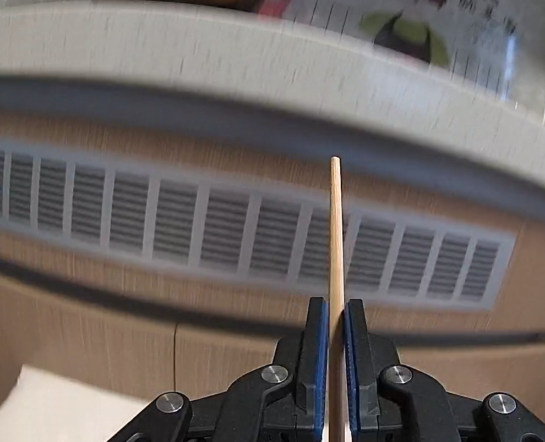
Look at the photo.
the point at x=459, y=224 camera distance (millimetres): 249
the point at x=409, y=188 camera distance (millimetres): 240
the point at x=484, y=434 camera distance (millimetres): 54
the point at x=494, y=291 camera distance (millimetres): 266
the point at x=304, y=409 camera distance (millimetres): 72
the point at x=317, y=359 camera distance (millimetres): 87
